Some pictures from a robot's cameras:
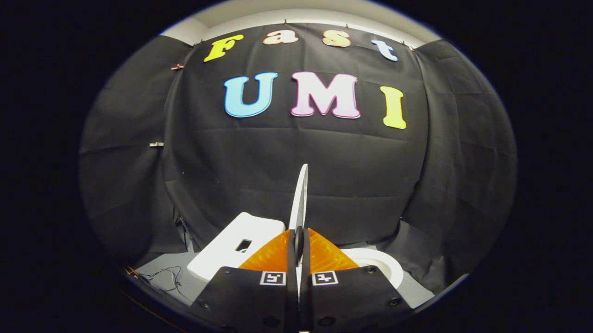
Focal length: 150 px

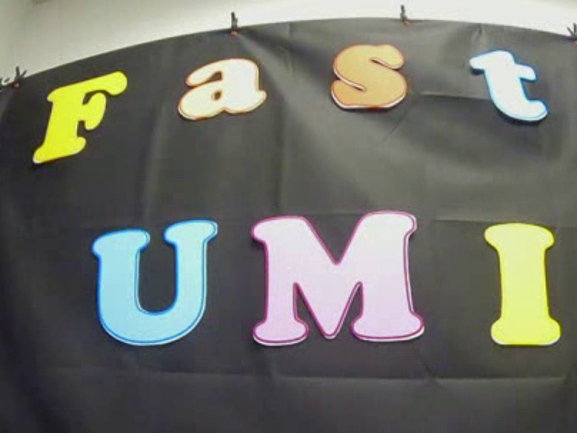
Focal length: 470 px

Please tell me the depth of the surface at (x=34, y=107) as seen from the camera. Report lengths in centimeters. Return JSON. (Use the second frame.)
{"answer_cm": 141.6}

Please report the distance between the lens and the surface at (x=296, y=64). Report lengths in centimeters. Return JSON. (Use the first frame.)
{"answer_cm": 65.7}

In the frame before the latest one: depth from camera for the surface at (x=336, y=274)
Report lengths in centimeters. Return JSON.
{"answer_cm": 6.2}

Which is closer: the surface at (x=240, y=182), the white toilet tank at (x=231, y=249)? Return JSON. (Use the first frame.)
{"answer": "white toilet tank at (x=231, y=249)"}

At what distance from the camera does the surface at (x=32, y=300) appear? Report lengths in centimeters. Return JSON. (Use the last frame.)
{"answer_cm": 107.6}

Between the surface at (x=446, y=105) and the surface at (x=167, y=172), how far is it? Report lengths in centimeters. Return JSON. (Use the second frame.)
{"answer_cm": 72.7}

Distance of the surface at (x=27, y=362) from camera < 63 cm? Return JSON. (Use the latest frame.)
{"answer": false}

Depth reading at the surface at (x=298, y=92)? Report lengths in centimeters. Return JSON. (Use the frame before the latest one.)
{"answer_cm": 68.9}

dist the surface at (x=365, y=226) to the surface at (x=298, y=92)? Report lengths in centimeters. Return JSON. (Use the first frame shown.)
{"answer_cm": 100.1}

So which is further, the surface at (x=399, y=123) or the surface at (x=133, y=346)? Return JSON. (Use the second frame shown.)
{"answer": "surface at (x=399, y=123)"}

